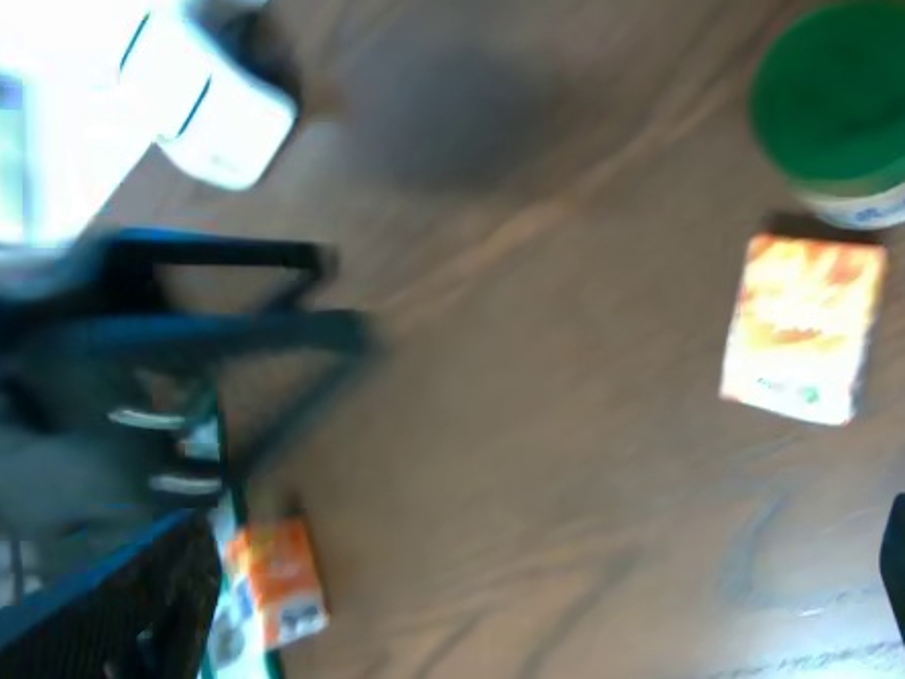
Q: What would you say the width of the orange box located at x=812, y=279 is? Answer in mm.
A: My estimate is 54 mm.
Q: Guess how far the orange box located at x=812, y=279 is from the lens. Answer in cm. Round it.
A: About 27 cm.
